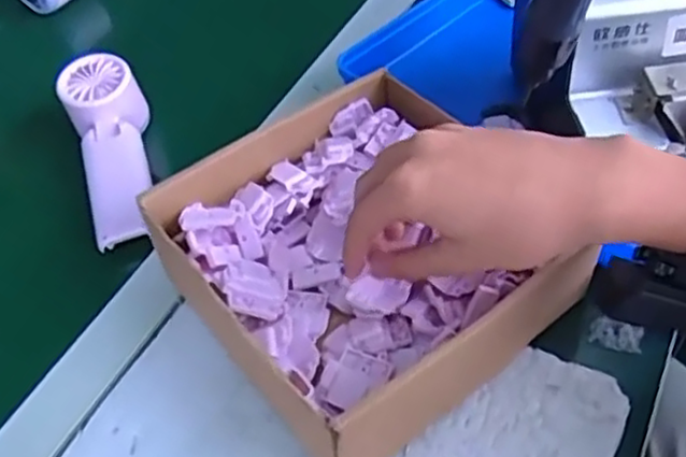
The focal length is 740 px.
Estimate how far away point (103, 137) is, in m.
0.52
